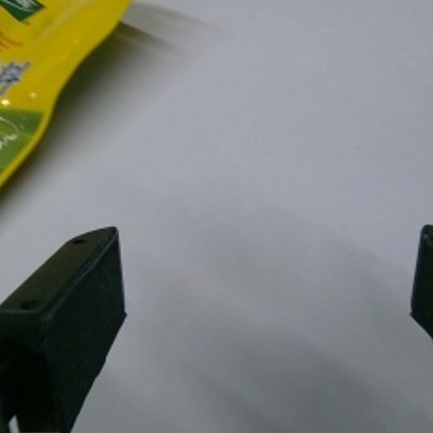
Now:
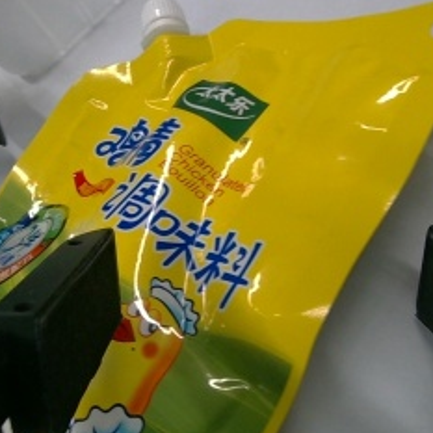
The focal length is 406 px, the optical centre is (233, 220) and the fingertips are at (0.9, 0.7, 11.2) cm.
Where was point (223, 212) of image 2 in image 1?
[7, 57]
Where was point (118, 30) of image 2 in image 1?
out of view
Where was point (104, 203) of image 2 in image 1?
out of view
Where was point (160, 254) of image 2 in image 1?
out of view
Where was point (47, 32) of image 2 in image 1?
out of view
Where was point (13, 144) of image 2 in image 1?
out of view
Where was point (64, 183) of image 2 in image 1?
out of view
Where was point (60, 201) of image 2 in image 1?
out of view
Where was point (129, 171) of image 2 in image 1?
out of view
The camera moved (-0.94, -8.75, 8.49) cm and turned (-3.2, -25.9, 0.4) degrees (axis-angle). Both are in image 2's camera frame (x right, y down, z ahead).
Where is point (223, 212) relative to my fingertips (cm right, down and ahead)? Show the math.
Same point in image 1: (7, 57)
Lens distortion: small
With the camera's turn undone = (7, 57) rotated by (3.2, 25.9, -0.4) degrees = (207, 53)
Shift in y = 53 − 212 = -159 px
Pixels from centre = 53 − 220 = -167 px
Depth = (focal length × move down − pixels from centre × move ahead) ÷ shift = (406 × (-8.75) − (-167) × 8.49) ÷ (-159) = (-3552.5 − (-1417.83)) ÷ (-159) = -2134.67 ÷ (-159) = 13.4 cm
Right of the camera = (x − centre x) × depth ÷ focal length = (223 − 233) × 13.4 ÷ 406 = -0.3 cm
Down from the camera = (y − centre y) × depth ÷ focal length = (212 − 220) × 13.4 ÷ 406 = -0.3 cm
From the fingertips = (right, down, depth) − fingertips = (-0.3, -0.3, 13.4) − (0.9, 0.7, 11.2) = (-1.2, -1.0, 2.2) cm
Is that point where the fingertips would close? no
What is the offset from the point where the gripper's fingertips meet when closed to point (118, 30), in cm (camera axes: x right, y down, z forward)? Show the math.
Same point in image 1: out of view, so can't triangulate
Estimated depth ≈ 24.4 cm
Right of the camera = (x − centre x) × depth ÷ focal length = (118 − 233) × 24.4 ÷ 406 = -6.9 cm
Down from the camera = (y − centre y) × depth ÷ focal length = (30 − 220) × 24.4 ÷ 406 = -11.4 cm
From the fingertips = (right, down, depth) − fingertips = (-6.9, -11.4, 24.4) − (0.9, 0.7, 11.2) = (-7.8, -12.1, 13.2) cm
Is that point where the fingertips would close? no
